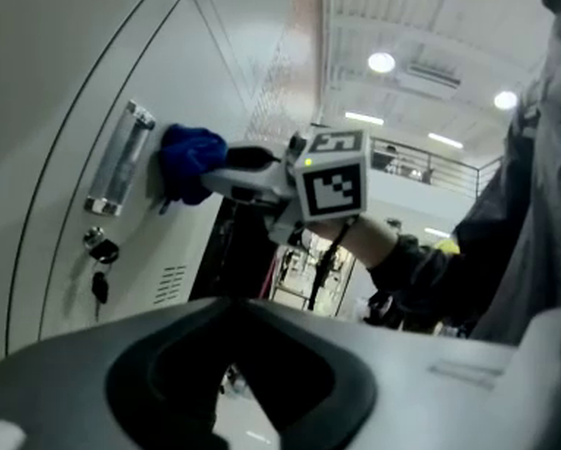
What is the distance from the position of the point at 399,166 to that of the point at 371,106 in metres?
1.475

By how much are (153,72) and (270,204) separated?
0.186 meters

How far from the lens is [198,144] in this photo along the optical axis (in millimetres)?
222

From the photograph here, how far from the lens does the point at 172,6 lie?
137 mm

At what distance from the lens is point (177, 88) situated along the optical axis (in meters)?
0.196

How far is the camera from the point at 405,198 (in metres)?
3.773

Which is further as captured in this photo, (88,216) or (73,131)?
(88,216)

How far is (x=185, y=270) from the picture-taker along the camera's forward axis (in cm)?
35.4

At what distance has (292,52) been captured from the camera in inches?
69.88

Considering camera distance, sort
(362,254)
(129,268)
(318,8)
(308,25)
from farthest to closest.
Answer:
(318,8)
(308,25)
(362,254)
(129,268)

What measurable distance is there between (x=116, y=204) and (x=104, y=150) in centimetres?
5.5

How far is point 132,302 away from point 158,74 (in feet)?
0.891

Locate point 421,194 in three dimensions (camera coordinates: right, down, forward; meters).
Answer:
(2.517, -0.484, 3.759)

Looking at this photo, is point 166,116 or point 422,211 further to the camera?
point 422,211

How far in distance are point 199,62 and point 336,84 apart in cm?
495.7

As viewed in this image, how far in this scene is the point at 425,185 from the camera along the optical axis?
3779 mm

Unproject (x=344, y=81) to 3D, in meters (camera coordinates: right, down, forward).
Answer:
(1.441, -2.878, 4.033)

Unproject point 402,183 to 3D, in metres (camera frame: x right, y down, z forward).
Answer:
(2.192, -0.679, 3.830)

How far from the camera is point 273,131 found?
1922mm

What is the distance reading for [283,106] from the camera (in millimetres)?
1985

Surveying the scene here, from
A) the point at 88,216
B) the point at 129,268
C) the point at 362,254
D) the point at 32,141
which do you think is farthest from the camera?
the point at 362,254

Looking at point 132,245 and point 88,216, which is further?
point 132,245

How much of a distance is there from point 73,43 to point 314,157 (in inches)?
8.39
